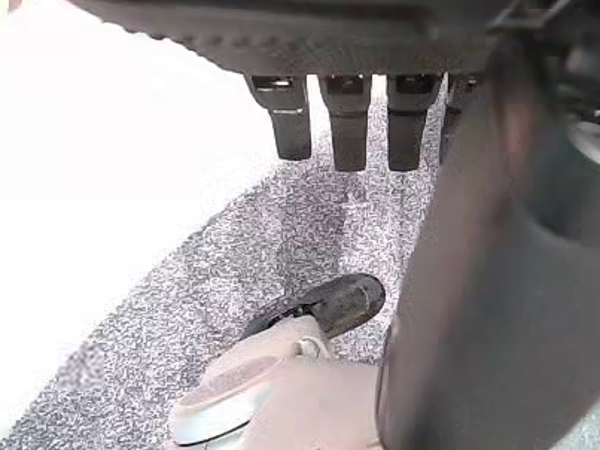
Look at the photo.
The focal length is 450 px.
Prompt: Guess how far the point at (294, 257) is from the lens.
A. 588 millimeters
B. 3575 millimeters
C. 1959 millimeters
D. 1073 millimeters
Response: A. 588 millimeters

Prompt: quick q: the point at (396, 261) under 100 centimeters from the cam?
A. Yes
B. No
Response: A. Yes

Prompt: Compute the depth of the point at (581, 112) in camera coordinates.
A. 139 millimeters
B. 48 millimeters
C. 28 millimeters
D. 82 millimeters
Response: B. 48 millimeters

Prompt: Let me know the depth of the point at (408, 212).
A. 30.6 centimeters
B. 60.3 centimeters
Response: B. 60.3 centimeters

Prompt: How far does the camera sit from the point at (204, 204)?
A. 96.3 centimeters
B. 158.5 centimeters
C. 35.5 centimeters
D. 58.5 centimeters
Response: D. 58.5 centimeters

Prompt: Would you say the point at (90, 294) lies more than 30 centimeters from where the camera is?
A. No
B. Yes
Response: B. Yes

